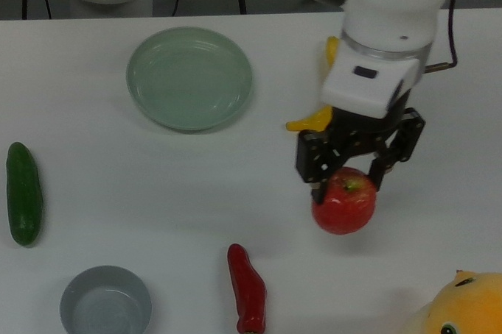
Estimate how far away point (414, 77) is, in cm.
63.7
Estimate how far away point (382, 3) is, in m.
0.583
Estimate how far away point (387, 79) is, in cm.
61.3
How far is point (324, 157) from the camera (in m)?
0.760
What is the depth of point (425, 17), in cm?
59.4
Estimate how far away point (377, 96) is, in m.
0.607
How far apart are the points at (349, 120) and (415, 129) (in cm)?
10.1
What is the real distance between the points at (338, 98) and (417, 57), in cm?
8.5
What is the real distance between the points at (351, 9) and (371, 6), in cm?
2.8
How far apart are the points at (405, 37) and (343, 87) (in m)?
0.069
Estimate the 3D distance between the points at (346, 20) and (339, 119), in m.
0.107
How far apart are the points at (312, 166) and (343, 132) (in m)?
0.050
